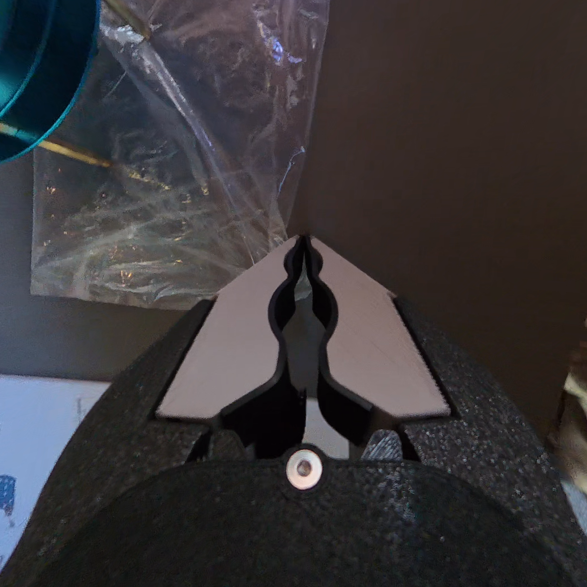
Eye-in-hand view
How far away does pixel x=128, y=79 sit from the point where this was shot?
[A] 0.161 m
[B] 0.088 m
[A]
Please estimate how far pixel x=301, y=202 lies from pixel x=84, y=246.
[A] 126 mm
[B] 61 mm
[A]
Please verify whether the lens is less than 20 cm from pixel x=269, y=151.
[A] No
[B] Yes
[B]
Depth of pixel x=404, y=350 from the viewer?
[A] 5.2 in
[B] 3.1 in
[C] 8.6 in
[B]
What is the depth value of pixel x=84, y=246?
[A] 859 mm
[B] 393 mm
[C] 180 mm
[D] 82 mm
[C]
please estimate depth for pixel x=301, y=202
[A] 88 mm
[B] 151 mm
[B]
